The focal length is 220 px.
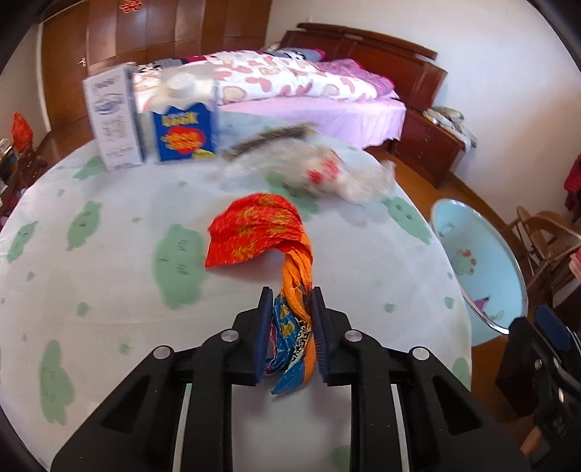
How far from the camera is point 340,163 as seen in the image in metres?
0.190

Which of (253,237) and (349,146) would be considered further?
(349,146)

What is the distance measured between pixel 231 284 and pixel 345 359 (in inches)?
3.75

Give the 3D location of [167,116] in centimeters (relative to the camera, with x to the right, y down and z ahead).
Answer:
(-13.2, -13.1, 18.8)

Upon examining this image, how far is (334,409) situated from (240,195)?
183mm

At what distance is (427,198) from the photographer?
4.564ft

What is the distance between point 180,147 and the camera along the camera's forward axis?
0.221m

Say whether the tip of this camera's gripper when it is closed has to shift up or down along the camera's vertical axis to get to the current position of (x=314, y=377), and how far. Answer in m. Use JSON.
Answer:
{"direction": "down", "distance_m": 0.044}

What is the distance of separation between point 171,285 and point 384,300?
148mm

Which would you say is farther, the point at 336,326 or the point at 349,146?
the point at 349,146

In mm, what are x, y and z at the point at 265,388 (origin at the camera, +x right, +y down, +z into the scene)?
(-14, 82, 103)

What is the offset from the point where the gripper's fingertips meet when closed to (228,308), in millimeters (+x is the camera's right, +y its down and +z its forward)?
(-39, 9, 1)

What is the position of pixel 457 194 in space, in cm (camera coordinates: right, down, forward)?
(148.0, -39.3, 155.9)

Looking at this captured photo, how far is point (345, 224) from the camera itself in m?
0.189

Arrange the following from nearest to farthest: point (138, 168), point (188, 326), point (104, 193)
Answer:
1. point (188, 326)
2. point (104, 193)
3. point (138, 168)

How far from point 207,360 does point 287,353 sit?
0.169 feet

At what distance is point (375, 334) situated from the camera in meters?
0.129

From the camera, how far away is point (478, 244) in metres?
0.296

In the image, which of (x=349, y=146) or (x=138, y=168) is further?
(x=349, y=146)

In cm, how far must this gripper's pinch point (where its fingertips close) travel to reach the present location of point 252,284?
3.0

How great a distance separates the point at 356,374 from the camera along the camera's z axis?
0.061 metres

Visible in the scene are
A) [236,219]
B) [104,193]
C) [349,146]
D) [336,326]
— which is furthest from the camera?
[349,146]

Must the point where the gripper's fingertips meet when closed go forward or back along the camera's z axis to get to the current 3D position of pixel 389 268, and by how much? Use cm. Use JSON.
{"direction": "forward", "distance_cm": 3.3}

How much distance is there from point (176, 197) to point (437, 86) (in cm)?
201.0

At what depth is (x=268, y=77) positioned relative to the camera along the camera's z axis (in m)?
0.812

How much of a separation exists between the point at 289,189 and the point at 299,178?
2.3 cm

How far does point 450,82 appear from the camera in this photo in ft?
3.900
